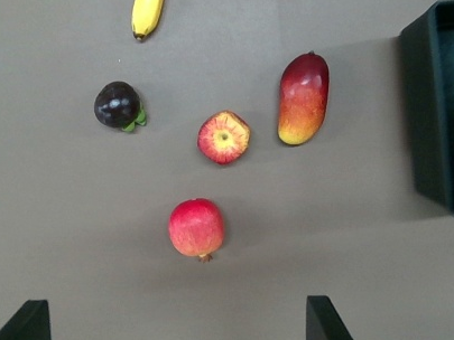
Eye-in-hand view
Query: If a robot misplaced the uniformly red pomegranate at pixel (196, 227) onto the small dark purple fruit at pixel (119, 107)'s location, which direction in the image fixes it, right or left?
Result: right
Query: If the small dark purple fruit at pixel (119, 107) were nudged slightly rightward in the image, would it get farther sideways from the uniformly red pomegranate?
Result: no
